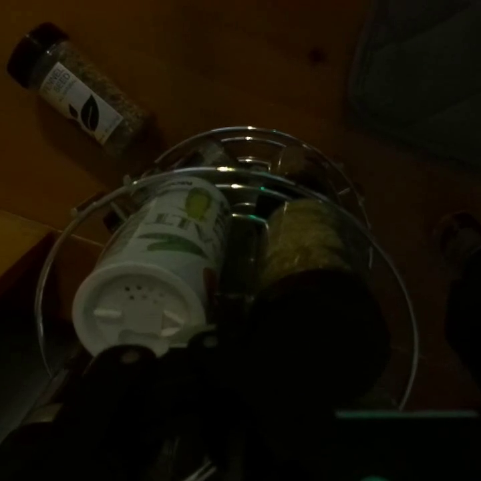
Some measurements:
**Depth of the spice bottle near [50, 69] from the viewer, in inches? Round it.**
12

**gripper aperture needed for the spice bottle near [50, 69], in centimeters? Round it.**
4

